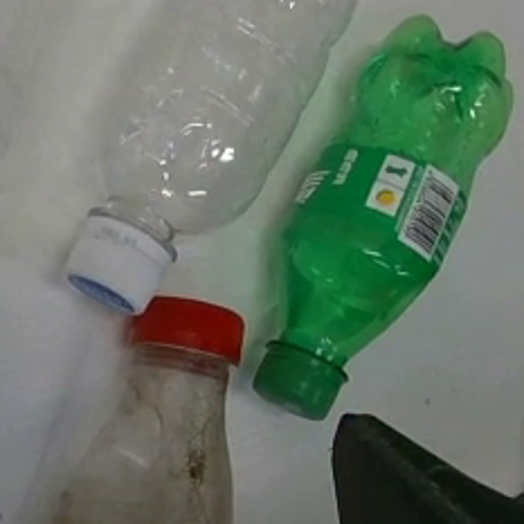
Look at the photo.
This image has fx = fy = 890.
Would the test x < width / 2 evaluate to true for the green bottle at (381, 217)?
no
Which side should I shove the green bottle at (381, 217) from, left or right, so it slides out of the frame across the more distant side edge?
right
